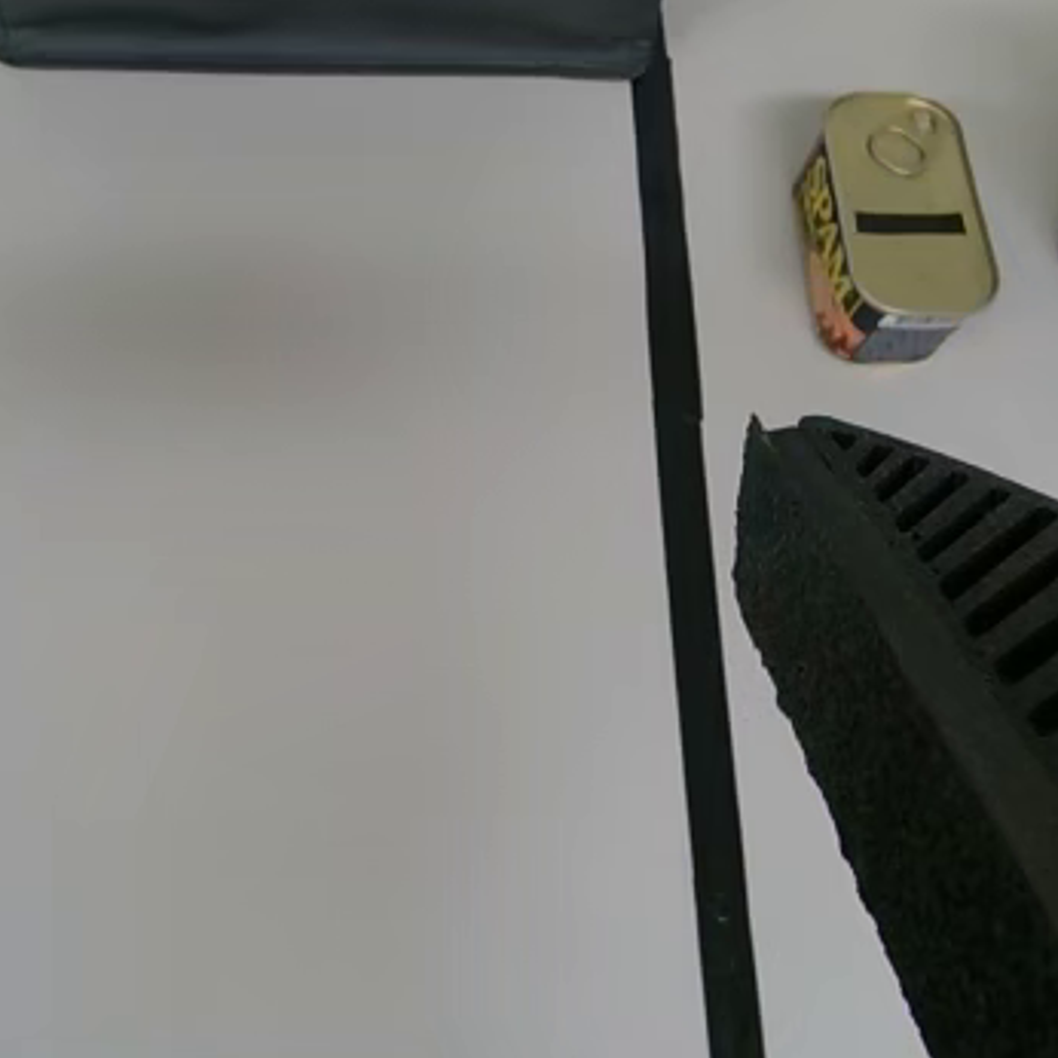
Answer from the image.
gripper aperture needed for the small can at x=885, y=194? About 6.6 cm.
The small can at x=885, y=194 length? About 10.9 cm.
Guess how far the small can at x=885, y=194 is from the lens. About 46.6 cm.
